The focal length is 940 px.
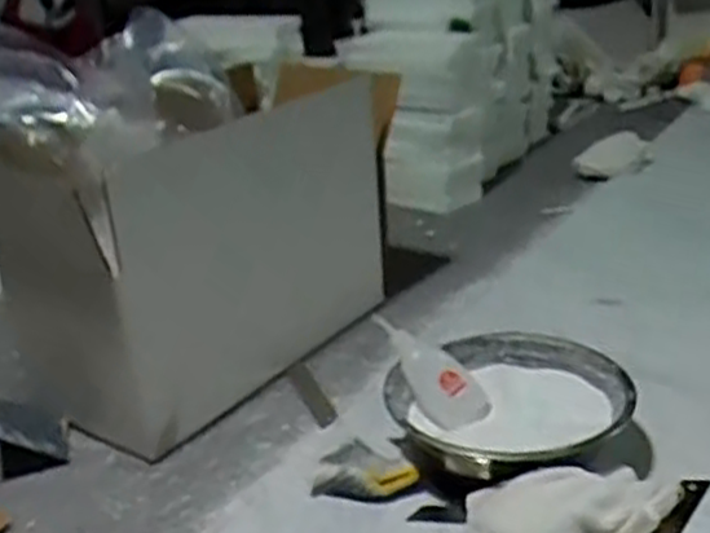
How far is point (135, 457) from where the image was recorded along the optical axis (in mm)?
729

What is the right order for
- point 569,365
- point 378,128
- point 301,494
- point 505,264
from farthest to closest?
point 505,264 → point 378,128 → point 569,365 → point 301,494

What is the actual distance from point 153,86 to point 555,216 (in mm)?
594

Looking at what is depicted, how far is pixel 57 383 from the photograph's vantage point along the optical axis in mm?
774

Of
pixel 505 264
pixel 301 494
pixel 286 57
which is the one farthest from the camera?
pixel 286 57

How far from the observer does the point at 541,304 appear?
95.8 centimetres

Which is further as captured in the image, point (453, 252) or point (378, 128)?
point (453, 252)

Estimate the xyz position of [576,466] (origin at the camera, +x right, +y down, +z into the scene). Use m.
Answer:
(0.135, 0.122, 0.577)

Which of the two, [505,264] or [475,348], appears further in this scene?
[505,264]

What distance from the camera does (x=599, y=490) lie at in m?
0.551

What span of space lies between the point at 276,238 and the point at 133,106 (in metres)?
0.187

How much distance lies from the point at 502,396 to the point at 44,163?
391mm

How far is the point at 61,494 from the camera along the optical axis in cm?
69.3

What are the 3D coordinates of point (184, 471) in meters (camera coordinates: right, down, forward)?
(-0.128, 0.153, 0.707)

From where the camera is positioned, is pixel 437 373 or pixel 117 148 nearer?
pixel 437 373

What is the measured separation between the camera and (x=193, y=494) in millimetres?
673

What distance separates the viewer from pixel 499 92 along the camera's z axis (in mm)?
1503

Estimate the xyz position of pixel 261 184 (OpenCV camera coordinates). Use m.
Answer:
(-0.089, -0.079, 0.905)

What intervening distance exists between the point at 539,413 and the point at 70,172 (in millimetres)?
398

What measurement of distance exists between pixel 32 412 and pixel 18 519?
0.118 meters

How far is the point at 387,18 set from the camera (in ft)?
5.658

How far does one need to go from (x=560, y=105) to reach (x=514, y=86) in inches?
19.48

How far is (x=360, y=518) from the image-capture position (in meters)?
0.617
